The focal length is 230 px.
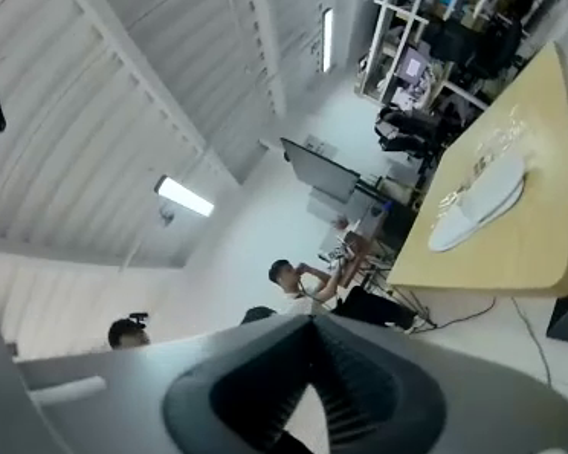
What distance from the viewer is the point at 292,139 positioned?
3.80 metres

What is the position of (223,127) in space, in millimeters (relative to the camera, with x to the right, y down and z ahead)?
(-831, -1308, 2901)

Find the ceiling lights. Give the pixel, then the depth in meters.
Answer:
[183, 197], 2.428 meters

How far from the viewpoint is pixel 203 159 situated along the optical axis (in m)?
3.03

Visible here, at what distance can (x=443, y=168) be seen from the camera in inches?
28.06

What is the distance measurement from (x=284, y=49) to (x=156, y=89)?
2.25 m

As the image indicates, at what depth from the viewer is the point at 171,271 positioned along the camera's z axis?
379.1 cm

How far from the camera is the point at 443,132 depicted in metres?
2.23

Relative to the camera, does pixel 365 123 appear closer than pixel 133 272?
No

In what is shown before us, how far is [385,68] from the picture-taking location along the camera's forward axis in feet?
11.91

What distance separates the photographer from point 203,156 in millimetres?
2632

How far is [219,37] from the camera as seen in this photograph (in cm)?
189.9

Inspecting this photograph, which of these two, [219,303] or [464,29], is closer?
[464,29]

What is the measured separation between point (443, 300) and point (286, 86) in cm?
383.6

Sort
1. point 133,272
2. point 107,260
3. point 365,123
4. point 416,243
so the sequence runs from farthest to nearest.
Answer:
1. point 365,123
2. point 133,272
3. point 107,260
4. point 416,243

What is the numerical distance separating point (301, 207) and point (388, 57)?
11.310ft

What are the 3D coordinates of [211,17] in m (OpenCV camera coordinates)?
(-0.754, -1.934, 1.656)

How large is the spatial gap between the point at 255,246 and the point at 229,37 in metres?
2.86
